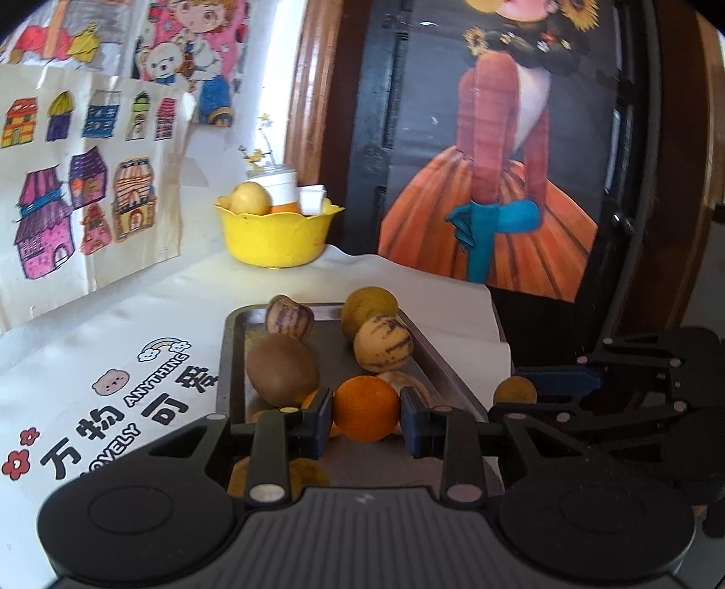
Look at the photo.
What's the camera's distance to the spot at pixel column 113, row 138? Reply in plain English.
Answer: Looks like 27.2 cm.
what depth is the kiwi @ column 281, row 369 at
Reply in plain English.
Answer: Looks like 23.5 cm.
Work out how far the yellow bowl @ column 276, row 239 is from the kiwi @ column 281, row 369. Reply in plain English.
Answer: It's about 28.6 cm.
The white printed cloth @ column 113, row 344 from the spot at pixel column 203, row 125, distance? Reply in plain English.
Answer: Best guess: 36.3 cm.
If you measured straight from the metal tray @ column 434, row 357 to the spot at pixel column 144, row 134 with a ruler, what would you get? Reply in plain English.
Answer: Best guess: 44.4 cm.
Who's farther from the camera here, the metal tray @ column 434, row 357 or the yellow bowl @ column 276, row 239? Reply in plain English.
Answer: The yellow bowl is farther.
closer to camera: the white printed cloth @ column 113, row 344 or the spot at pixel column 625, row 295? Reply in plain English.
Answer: The white printed cloth @ column 113, row 344 is closest.
